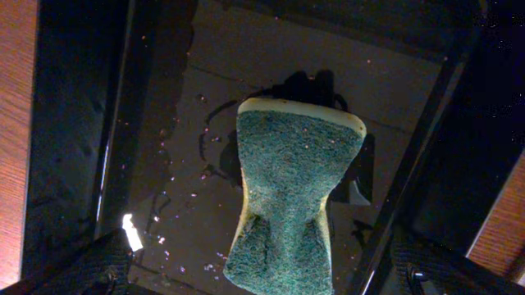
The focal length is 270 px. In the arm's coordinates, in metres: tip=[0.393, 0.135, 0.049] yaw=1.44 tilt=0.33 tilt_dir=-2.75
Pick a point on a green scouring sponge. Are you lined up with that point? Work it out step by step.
Green scouring sponge: at (292, 188)
Where the gripper would land: (271, 210)
Gap right in the picture ≈ 0.010 m
Gap up in the picture ≈ 0.011 m
Picture right, in the arm's axes = (cos(yaw), sin(yaw)) = (cos(1.44), sin(1.44)) = (0.130, 0.991)
Picture up, in the arm's axes = (-sin(yaw), cos(yaw)) = (-0.991, 0.130)
Move = gap right * picture right + gap up * picture up = 0.010 * (0.130, 0.991) + 0.011 * (-0.991, 0.130) = (-0.010, 0.011) m
Target = tip + move = (0.393, 0.135) + (-0.010, 0.011) = (0.383, 0.146) m
Length of the move = sqrt((-0.010)^2 + 0.011^2) = 0.015 m
Lined up (within 0.02 m)? 0.015 < 0.02, so yes
